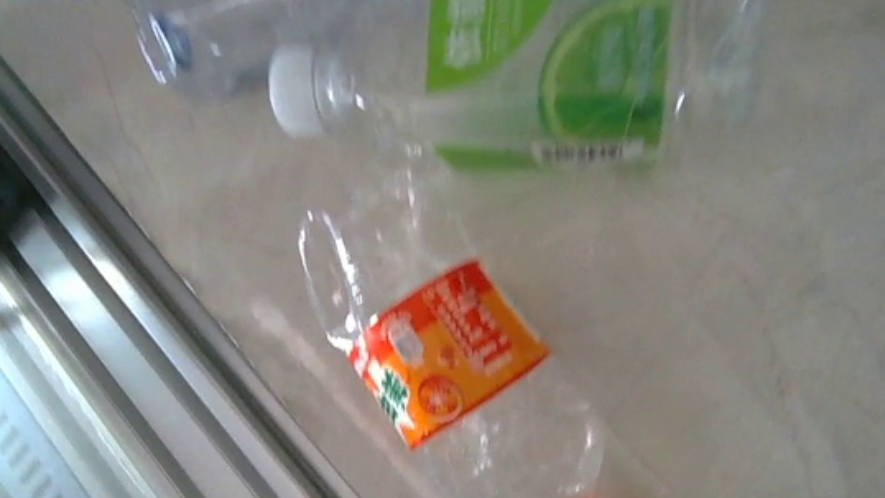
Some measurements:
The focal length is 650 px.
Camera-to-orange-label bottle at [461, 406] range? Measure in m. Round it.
0.20 metres.

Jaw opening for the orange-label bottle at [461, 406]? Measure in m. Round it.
0.05 metres.

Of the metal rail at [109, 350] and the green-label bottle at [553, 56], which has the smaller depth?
The green-label bottle.

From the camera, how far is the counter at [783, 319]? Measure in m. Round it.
0.22 metres.

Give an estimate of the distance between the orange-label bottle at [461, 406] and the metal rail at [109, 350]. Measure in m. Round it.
0.19 metres.

